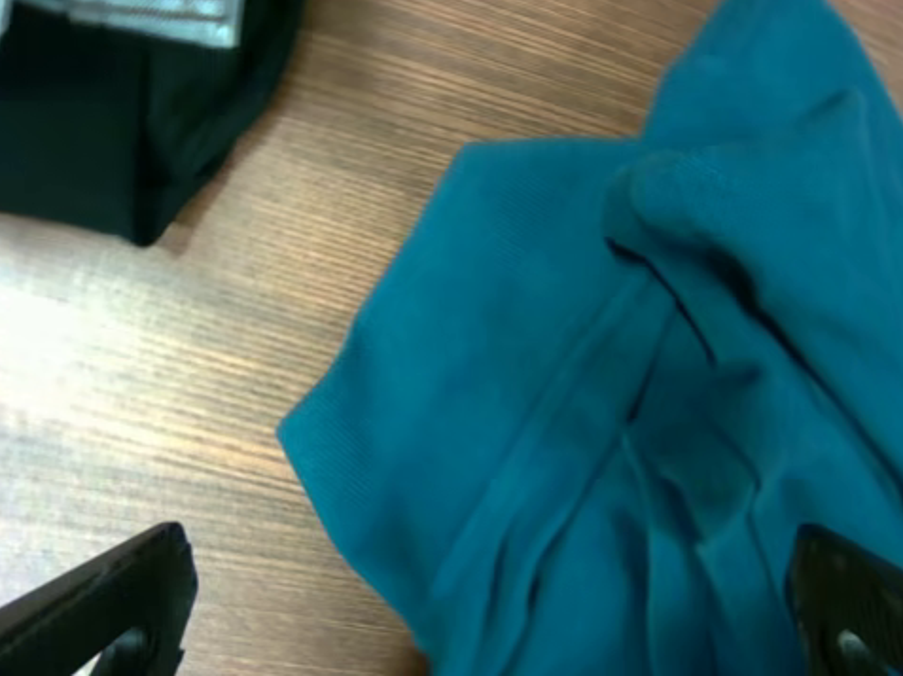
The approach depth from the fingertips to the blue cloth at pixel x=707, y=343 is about 5 in.
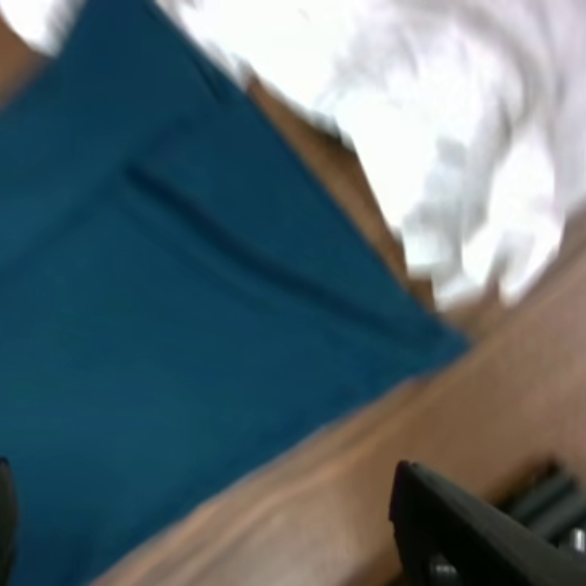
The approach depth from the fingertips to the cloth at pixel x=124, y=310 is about 11 in.
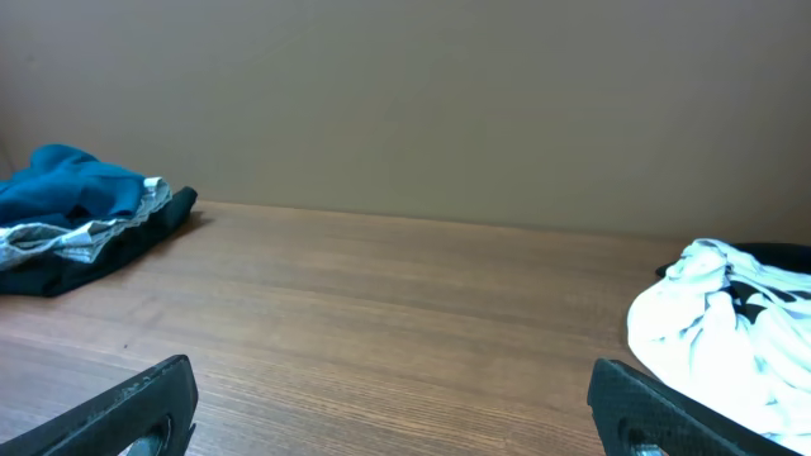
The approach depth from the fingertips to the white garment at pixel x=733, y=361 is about 8 in.
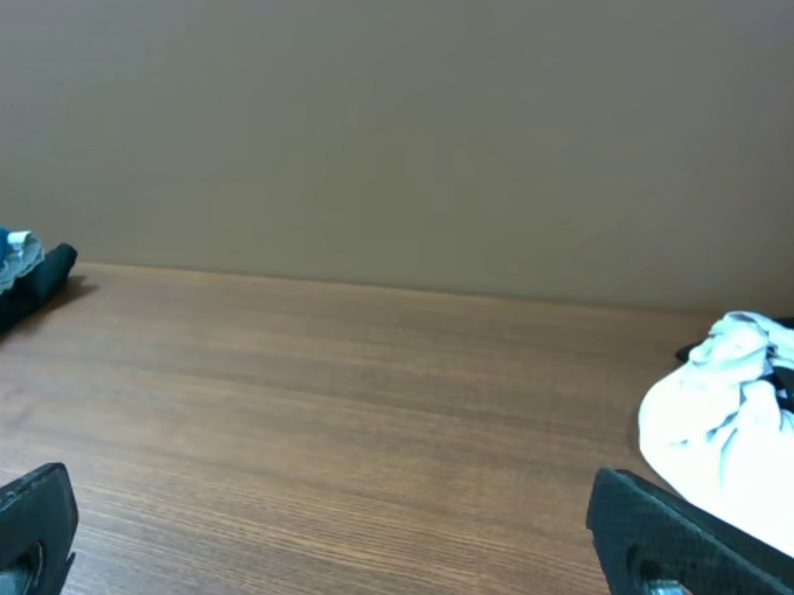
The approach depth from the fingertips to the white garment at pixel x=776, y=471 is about 8 in.
